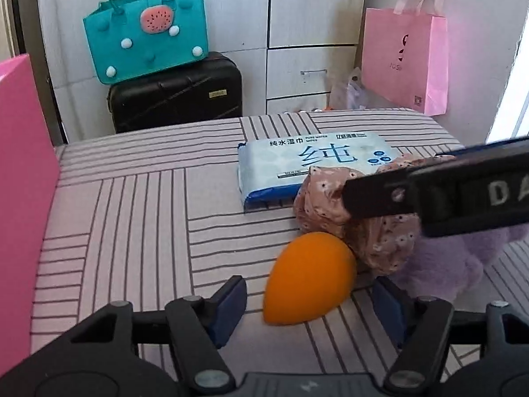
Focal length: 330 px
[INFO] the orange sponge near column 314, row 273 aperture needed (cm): 4.1
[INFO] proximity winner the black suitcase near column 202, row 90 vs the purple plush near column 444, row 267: purple plush
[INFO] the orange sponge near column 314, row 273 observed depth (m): 0.145
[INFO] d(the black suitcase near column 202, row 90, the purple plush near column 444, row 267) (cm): 77.0
